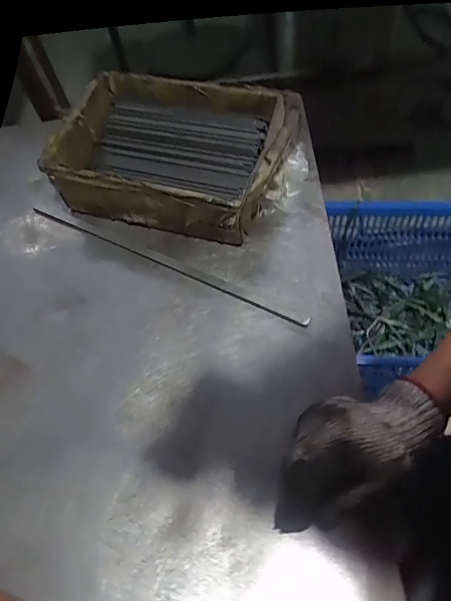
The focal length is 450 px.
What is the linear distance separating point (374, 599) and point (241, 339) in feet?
0.779

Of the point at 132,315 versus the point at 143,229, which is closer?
the point at 132,315

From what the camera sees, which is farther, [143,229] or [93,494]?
[143,229]

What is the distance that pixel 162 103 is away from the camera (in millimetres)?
579

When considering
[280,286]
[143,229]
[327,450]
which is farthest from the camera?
[143,229]

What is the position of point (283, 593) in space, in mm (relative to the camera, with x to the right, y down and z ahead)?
(44, 223, 342)

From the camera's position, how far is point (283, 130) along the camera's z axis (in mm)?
488

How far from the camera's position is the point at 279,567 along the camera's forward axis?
0.348 meters

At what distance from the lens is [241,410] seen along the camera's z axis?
16.38 inches

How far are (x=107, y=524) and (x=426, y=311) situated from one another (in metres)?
0.992

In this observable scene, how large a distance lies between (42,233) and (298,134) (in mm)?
330

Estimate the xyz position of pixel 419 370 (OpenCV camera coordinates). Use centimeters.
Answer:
(16.7, 6.0, 38.7)

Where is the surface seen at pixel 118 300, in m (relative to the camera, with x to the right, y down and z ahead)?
(-0.115, 0.000, 0.484)

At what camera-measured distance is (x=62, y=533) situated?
37.1 cm

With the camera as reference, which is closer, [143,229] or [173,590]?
[173,590]

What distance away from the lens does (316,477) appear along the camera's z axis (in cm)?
32.7

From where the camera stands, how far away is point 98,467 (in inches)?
15.61

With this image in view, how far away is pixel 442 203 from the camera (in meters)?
1.008

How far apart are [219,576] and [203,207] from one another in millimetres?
324

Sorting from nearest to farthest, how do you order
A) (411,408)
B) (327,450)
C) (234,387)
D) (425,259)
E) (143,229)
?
(327,450) < (411,408) < (234,387) < (143,229) < (425,259)

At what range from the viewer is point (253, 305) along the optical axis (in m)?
0.462

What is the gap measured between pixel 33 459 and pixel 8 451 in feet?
0.084

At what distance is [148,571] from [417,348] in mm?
935
